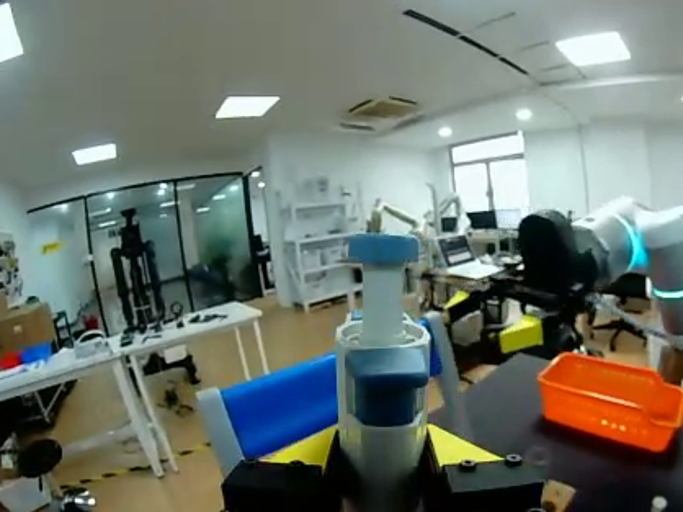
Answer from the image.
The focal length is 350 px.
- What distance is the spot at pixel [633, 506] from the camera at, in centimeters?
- About 25.0 cm from the camera.
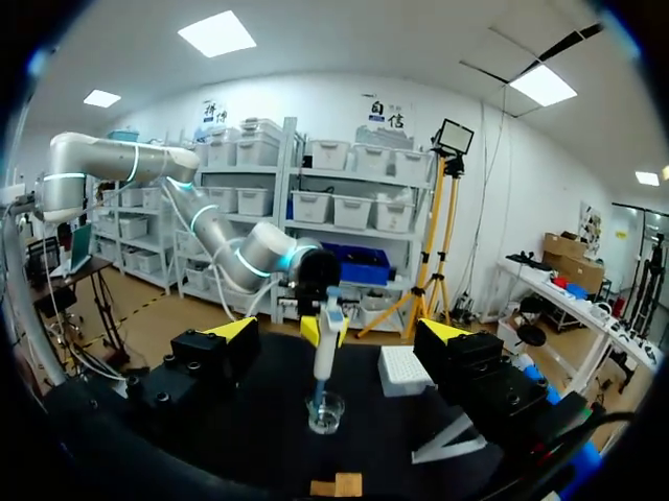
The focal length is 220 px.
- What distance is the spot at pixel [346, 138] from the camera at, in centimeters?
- About 203.0 cm from the camera.
